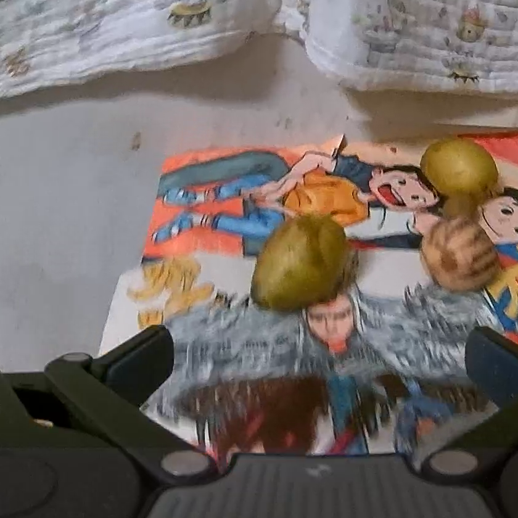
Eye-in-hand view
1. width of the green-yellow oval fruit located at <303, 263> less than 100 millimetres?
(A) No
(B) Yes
B
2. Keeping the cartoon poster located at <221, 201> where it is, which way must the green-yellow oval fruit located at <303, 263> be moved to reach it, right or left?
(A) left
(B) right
A
